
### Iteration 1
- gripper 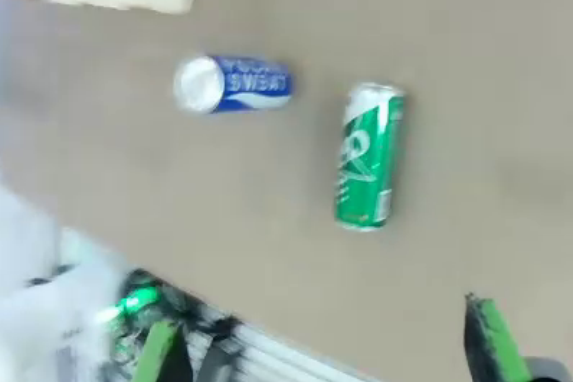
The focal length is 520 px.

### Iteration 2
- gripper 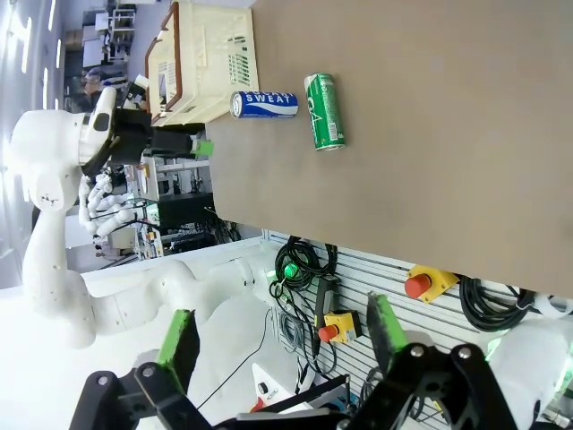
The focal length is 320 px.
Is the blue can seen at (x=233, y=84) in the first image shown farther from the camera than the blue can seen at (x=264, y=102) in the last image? No.
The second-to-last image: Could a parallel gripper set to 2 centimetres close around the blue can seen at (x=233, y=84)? No.
